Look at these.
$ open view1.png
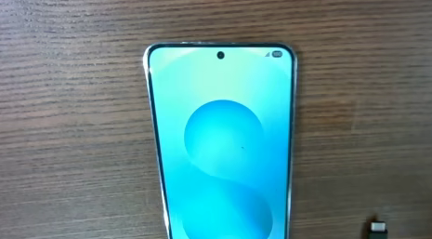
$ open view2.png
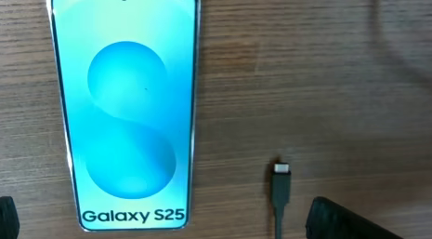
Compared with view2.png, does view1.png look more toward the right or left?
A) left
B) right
A)
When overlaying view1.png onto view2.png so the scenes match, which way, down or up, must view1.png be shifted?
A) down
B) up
B)
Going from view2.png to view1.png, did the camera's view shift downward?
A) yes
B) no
B)
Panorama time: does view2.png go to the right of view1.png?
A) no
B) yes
B)
